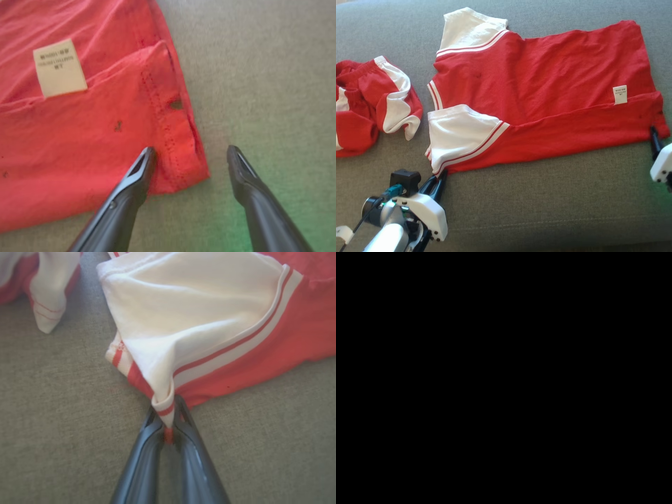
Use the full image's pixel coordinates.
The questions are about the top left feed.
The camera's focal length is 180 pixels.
(1) In the real world, how wide is the white label located at x=60, y=68?
Solution: around 0.029 metres
